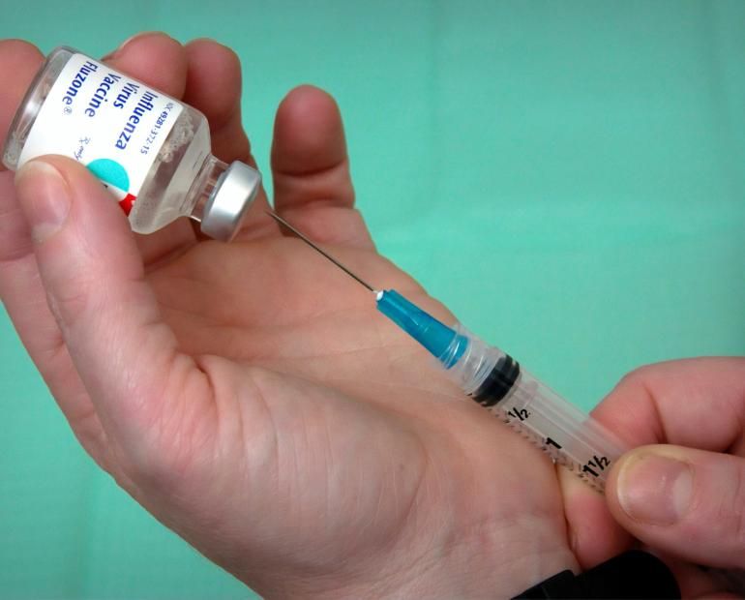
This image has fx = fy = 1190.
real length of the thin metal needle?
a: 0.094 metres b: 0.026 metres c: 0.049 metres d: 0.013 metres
b: 0.026 metres
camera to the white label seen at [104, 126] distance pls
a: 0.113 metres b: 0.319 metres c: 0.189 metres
c: 0.189 metres
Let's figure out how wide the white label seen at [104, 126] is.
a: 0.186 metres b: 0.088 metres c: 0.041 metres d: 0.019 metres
d: 0.019 metres
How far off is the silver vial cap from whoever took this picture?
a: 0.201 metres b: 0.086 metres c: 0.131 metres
a: 0.201 metres
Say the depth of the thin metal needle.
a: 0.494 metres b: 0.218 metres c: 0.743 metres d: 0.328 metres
b: 0.218 metres
